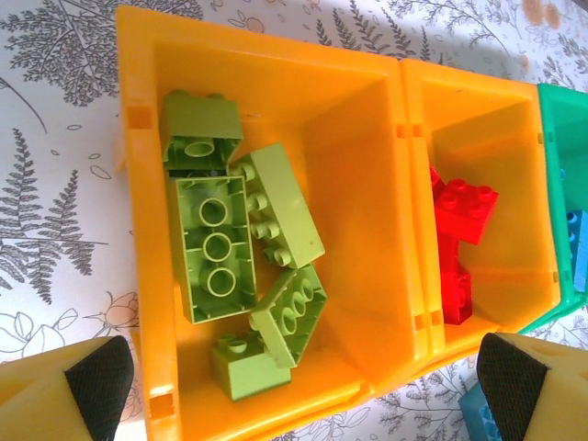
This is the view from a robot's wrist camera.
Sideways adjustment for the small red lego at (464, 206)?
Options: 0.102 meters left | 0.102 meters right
0.102 meters right

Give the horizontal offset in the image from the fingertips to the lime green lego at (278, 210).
0.011 meters left

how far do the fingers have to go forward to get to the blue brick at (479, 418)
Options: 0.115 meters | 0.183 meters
0.115 meters

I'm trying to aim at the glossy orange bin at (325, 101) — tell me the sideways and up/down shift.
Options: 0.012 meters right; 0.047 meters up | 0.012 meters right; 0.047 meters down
0.012 meters right; 0.047 meters up

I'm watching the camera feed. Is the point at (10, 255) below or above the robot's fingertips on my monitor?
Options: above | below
above

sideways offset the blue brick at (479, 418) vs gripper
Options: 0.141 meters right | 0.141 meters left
0.141 meters right

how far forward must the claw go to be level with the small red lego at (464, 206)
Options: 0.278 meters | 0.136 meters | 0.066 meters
0.136 meters

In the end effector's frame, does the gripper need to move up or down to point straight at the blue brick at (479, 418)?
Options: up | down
down

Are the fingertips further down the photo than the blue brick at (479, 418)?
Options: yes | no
no

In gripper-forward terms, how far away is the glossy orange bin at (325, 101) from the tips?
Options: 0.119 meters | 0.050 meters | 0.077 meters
0.119 meters

